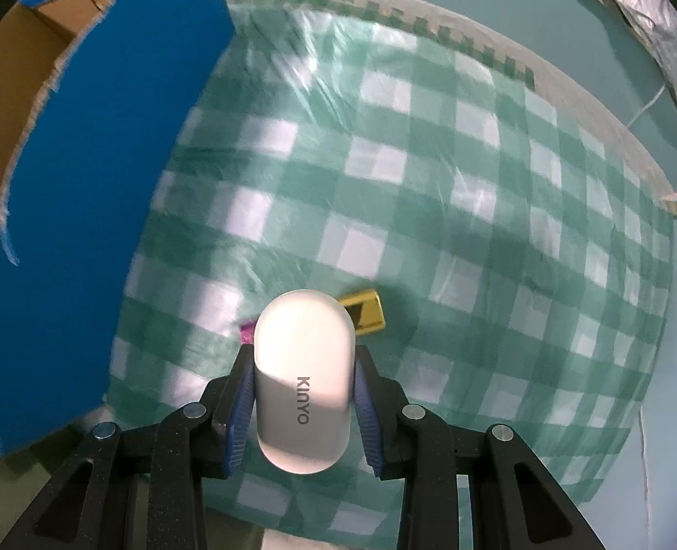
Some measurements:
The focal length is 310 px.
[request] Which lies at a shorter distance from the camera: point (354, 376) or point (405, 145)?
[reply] point (354, 376)
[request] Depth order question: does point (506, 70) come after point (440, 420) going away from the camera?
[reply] Yes.
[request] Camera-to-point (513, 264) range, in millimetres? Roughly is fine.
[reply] 179
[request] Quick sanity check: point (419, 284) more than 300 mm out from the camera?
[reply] No.
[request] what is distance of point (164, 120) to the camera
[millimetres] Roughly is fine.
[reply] 145
